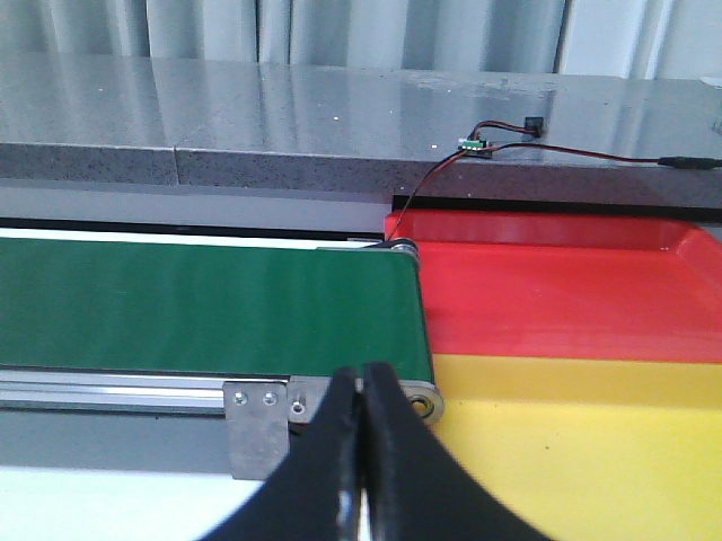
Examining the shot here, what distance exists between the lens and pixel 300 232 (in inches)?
24.17

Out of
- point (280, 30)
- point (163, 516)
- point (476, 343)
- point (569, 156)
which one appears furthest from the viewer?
point (280, 30)

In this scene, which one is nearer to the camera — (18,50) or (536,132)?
(536,132)

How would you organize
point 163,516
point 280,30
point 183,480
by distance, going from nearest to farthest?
point 163,516
point 183,480
point 280,30

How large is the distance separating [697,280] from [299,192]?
402 millimetres

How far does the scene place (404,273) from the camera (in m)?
0.394

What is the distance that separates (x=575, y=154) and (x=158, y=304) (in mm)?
437

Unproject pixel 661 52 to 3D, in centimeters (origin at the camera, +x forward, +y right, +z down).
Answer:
(108.2, 58.7, -39.6)

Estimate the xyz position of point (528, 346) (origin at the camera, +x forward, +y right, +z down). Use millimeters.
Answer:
(439, 135, 70)

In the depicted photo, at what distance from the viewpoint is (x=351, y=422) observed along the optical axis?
8.8 centimetres

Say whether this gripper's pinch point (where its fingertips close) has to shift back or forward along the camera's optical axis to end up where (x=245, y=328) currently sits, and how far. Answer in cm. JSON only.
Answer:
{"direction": "forward", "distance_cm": 21.2}

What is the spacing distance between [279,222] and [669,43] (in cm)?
90.8

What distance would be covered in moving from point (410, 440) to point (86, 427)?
0.330m

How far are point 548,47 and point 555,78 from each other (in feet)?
0.268

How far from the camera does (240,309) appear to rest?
0.347m

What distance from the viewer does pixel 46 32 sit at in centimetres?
109.7

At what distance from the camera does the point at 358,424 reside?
0.290ft

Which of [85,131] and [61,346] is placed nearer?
[61,346]

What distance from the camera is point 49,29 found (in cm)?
109.3

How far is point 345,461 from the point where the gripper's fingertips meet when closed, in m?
0.039

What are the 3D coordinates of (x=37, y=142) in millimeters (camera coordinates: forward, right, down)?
(563, -321, -116)

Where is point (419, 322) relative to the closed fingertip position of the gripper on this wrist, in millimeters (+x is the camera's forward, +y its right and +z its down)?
(223, 35, 8)

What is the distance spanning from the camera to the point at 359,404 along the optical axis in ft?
0.311

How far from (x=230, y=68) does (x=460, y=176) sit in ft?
2.059

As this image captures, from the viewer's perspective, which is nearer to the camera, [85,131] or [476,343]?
[476,343]

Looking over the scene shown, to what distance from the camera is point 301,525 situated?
6.3 cm

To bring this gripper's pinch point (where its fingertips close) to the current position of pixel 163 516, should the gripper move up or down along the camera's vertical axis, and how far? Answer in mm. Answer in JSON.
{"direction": "down", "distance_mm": 104}
